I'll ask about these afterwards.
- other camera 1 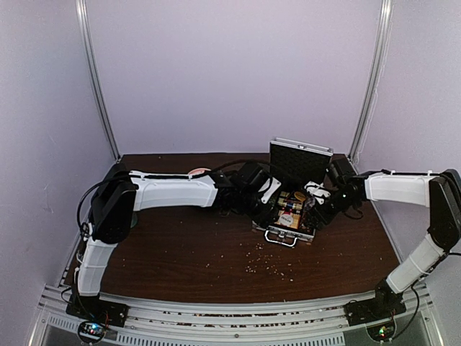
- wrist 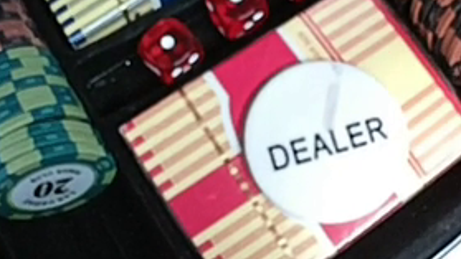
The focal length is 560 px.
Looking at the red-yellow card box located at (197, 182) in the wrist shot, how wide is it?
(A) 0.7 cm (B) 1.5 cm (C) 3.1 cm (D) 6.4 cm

(D)

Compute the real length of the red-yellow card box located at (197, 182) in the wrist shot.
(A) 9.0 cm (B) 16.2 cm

(A)

